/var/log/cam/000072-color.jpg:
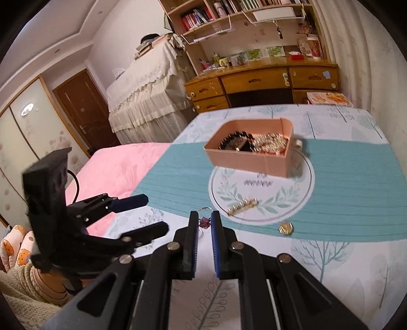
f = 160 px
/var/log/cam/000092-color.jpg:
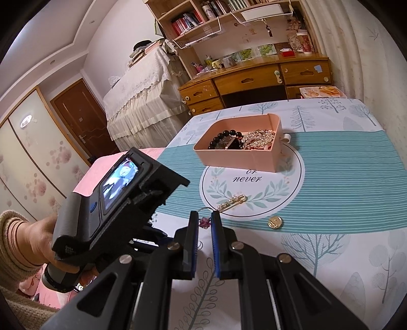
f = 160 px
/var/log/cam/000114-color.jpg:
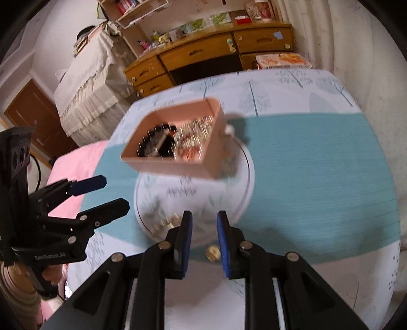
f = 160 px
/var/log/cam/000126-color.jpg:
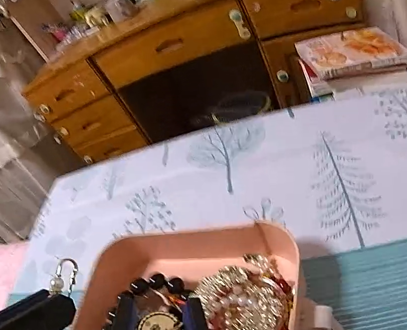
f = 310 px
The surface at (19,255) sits 0.62 meters from the camera.
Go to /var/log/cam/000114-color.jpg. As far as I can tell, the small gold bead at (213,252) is 0.16 meters from the camera.
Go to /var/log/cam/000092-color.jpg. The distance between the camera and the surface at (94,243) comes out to 0.08 meters.
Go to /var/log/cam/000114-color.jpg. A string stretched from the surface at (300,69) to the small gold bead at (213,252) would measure 0.46 meters.
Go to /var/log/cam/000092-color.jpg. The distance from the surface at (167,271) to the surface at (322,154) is 0.30 meters.
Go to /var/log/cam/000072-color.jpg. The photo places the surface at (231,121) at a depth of 0.38 meters.
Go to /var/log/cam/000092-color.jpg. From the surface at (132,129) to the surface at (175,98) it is 0.75 meters.
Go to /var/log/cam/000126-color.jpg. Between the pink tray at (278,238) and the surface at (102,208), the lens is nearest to the pink tray at (278,238).
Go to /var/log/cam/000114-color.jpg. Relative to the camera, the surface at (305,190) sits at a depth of 0.16 meters.
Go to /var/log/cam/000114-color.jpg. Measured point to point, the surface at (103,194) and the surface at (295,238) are 0.38 meters apart.
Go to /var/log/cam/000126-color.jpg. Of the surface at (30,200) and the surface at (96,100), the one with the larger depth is the surface at (30,200).
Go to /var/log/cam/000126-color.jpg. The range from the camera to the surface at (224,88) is 1.24 meters.
